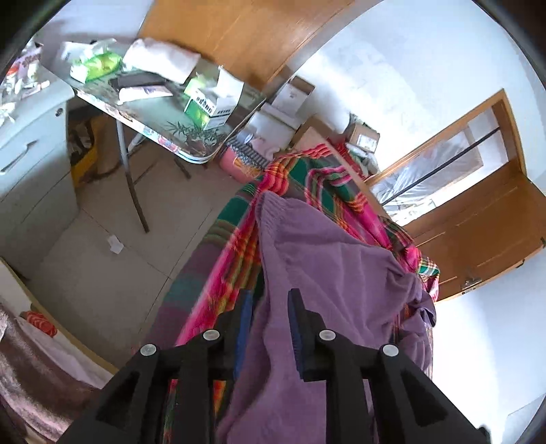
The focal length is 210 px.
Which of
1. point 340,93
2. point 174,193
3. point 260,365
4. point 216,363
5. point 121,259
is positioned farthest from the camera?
point 340,93

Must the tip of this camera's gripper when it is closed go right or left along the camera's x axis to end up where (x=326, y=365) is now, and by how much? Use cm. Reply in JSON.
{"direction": "right", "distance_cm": 2.1}

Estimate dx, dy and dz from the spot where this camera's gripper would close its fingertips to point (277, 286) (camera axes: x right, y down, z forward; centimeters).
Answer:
(0.6, 0.6, 4.9)

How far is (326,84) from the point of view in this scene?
1.056 metres

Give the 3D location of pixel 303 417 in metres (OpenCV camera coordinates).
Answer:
(0.030, 0.162, 0.138)

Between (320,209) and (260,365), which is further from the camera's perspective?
(320,209)

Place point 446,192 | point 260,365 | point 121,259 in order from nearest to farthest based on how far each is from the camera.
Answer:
point 260,365, point 121,259, point 446,192

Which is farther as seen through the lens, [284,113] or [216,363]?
[284,113]

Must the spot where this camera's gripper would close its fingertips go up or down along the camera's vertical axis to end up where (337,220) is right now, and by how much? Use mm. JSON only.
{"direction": "up", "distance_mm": 68}

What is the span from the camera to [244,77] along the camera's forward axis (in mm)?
697

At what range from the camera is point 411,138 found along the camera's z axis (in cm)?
111.3

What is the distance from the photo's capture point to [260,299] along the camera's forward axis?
17.9cm

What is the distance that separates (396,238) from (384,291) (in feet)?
0.640

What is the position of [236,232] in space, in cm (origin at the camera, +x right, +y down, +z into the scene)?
(-3.4, -0.8, 20.4)

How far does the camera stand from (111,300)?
588 mm

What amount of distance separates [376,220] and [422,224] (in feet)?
5.894

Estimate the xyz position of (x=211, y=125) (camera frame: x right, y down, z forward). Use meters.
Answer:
(-0.142, -0.270, 0.430)

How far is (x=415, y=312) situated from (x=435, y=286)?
314 mm

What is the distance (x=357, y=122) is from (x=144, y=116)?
1.275m

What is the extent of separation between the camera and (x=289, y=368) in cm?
15.4

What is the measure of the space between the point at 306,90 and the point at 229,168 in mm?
715

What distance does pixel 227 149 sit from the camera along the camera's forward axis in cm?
113.2

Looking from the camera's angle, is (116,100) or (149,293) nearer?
(116,100)

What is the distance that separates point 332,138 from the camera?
4.282 ft

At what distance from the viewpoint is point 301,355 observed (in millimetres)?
72

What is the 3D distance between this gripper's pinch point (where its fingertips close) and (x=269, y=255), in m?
0.066

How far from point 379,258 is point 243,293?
0.302m
